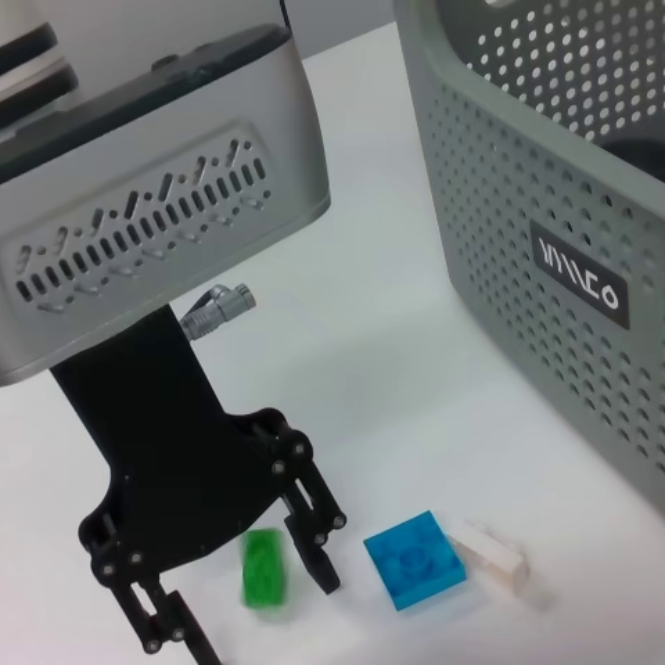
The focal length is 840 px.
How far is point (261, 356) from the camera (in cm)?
47.6
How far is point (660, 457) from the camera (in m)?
0.309
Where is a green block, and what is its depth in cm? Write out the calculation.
Pixel: (263, 568)
Edges: (263, 530), (266, 608)
Apparent size = sqrt((266 - 263)^2 + (608 - 530)^2) = 78 px
True size ≈ 3.4 cm
Distance = focal length * true size / apparent size = 840 * 3.4 / 78 = 36.6 cm
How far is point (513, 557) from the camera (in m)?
0.326
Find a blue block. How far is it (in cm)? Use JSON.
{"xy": [413, 559], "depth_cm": 34.0}
